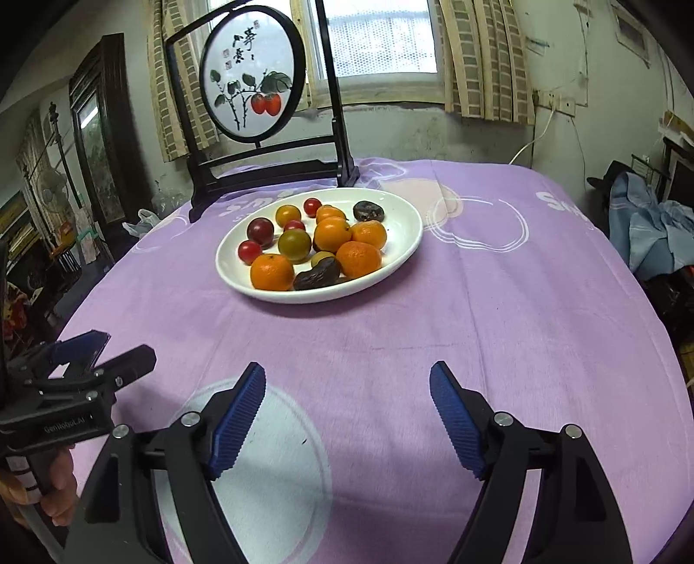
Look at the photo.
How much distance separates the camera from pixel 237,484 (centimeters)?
14.1 cm
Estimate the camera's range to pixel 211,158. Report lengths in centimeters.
110.1 cm
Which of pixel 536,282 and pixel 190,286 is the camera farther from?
pixel 190,286
